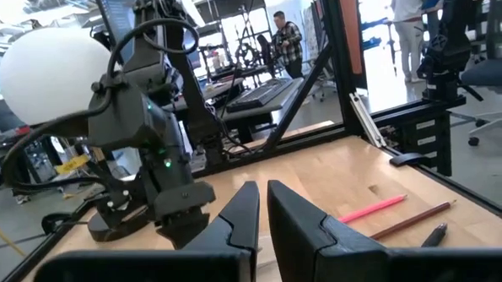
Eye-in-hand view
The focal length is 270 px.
The pink pencil — left of the gripper or not? Return a boolean.

false

Should the TCP slide left or right to align with the black pen?

right

How far forward must the end effector still travel before its fingertips draw even with the black pen?

about 6.3in

What's the vertical misalignment between the gripper heading and the pink pencil, seen in the wrist cam?

6.8in down

how much up/down does the arm need to go, in the end effector's frame, to face the black pen straight on

6.3in down

